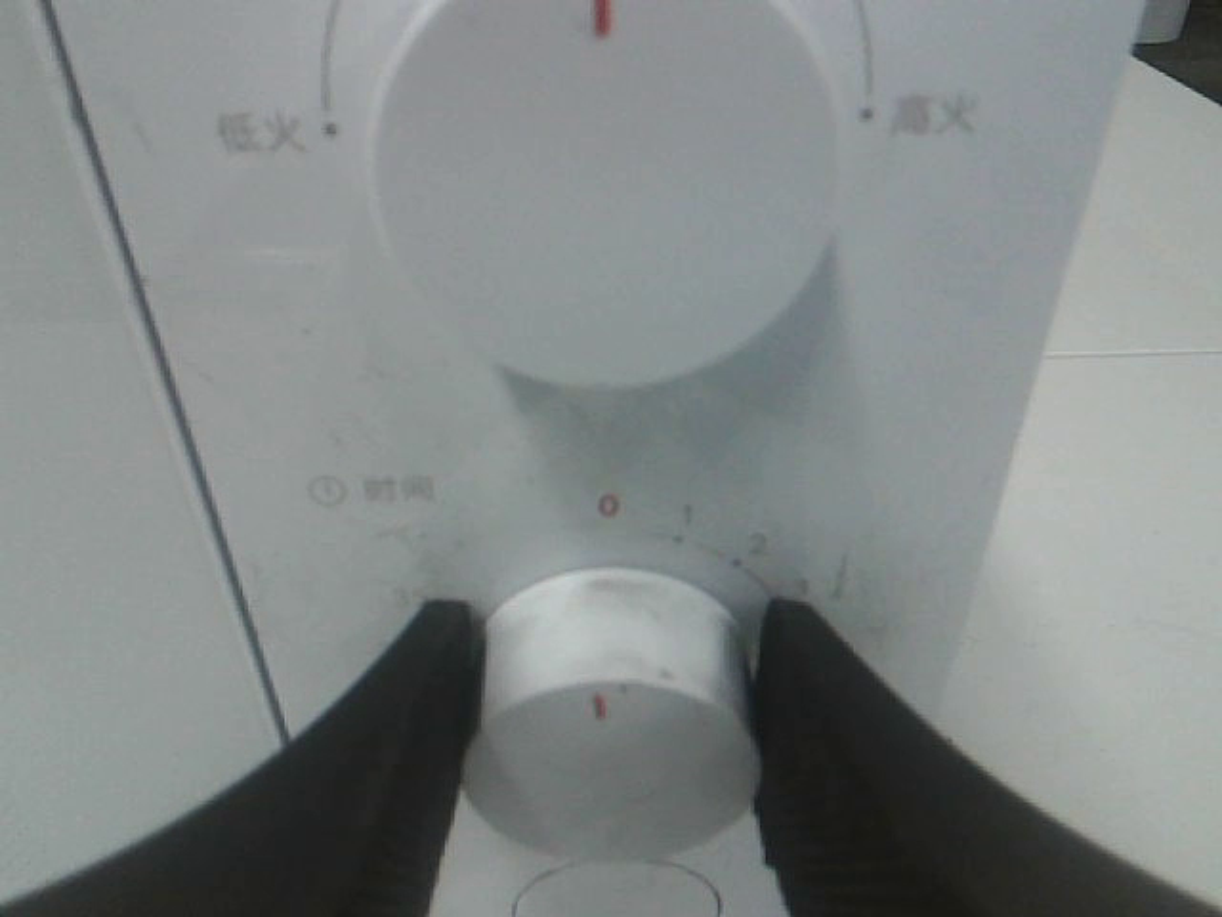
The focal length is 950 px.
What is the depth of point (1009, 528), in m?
0.31
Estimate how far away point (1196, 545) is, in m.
0.30
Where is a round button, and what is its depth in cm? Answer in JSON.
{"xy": [604, 176], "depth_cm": 7.3}
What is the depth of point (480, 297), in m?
0.08
